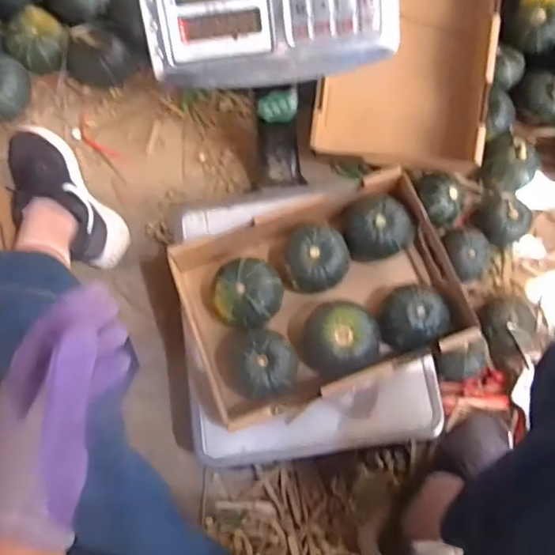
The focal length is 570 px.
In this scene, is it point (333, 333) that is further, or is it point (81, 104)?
point (81, 104)

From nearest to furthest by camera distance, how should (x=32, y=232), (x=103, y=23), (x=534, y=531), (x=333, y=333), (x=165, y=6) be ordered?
(x=534, y=531) → (x=165, y=6) → (x=333, y=333) → (x=32, y=232) → (x=103, y=23)

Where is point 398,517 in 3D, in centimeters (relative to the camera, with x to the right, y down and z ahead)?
(13.6, 26.9, 64.3)

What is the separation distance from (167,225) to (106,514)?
0.46 metres

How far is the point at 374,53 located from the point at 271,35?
10.2cm

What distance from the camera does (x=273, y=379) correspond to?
2.074 ft

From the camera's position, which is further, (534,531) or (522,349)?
(522,349)

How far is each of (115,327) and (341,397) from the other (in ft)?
1.08

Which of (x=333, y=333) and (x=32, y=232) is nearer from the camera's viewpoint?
(x=333, y=333)

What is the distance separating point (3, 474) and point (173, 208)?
1.803 feet

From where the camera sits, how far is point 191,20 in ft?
1.78

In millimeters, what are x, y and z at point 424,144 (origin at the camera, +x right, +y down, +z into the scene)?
(201, -182, 785)

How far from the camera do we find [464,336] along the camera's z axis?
632 mm

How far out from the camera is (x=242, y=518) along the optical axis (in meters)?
0.71

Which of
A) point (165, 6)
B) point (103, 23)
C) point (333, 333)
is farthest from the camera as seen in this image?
point (103, 23)

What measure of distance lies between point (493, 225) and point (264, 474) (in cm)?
45.2

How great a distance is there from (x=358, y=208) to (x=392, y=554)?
397mm

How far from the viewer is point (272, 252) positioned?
2.373ft

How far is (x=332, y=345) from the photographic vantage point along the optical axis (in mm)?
631

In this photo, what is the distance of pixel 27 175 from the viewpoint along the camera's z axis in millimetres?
774

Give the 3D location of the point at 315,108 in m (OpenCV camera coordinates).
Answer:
(0.051, -0.224, 0.760)

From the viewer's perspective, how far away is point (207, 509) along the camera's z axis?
72.7 cm

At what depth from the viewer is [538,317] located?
0.77 meters
